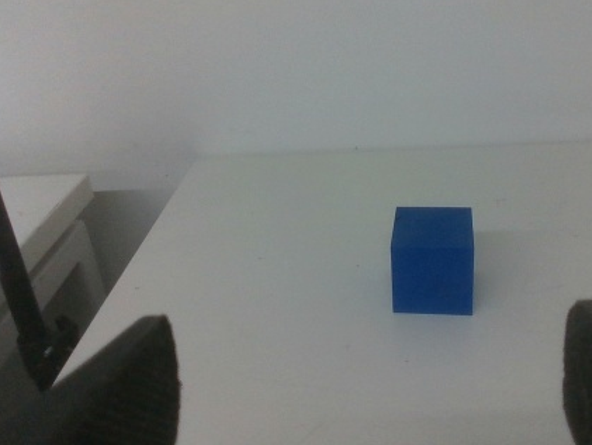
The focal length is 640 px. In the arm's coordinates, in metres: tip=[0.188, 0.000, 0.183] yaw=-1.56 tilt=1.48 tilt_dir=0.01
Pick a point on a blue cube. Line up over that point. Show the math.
Blue cube: pixel (433, 261)
Going straight down, the gripper lands: below the picture
Offset right in the picture ≈ 0.040 m
Offset up in the picture ≈ 0.238 m
Picture right, in the arm's axes = (cos(yaw), sin(yaw)) = (cos(-1.56), sin(-1.56)) = (0.011, -1.000)
Picture up, in the arm's axes = (-sin(yaw), cos(yaw)) = (1.000, 0.011)
Move = offset right * picture right + offset up * picture up = 0.040 * (0.011, -1.000) + 0.238 * (1.000, 0.011) = (0.238, -0.037) m
New position = tip + move = (0.188, 0.000) + (0.238, -0.037) = (0.426, -0.037) m
Length of the move = sqrt(0.238^2 + (-0.037)^2) = 0.241 m
Already lined up (within 0.02 m)? 0.241 >= 0.02, so no
